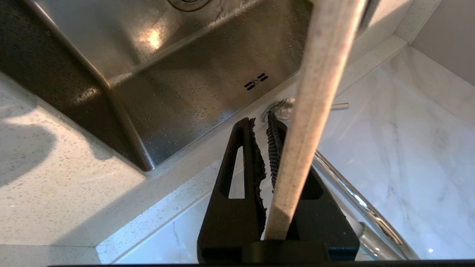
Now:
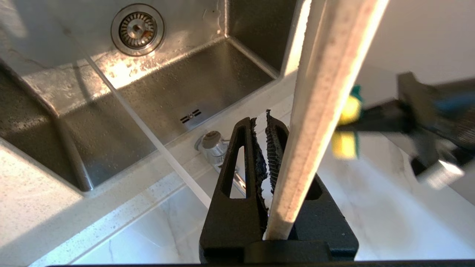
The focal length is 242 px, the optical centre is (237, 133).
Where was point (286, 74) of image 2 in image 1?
[370, 25]
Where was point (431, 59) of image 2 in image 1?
out of view
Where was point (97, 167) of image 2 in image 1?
[156, 144]
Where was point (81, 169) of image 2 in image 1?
[140, 146]
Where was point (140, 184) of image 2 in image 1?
[202, 162]
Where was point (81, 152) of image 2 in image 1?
[137, 127]
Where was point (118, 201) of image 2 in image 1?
[180, 180]
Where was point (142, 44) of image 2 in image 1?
out of view
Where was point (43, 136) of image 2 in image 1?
[99, 109]
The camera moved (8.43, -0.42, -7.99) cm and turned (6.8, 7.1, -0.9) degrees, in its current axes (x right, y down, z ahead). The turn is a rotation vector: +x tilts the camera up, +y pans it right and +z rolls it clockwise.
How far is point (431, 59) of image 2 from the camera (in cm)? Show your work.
In image 1: out of view, so can't triangulate
Depth ≈ 49.9 cm
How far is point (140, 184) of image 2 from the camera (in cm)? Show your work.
In image 1: (202, 162)
Lens distortion: small
Without the rotation = (202, 162) rotated by (-6.8, -7.1, 0.9) degrees = (169, 192)
Shift in x = 169 - 140 = 29 px
Pixels from centre = 169 - 237 = -68 px
Depth = (focal length × move right - pixels from centre × move ahead) / shift = (242 × 8.43 - (-68) × (-7.99)) / 29 = (2040.06 - 543.32) / 29 = 1496.74 / 29 = 51.6 cm
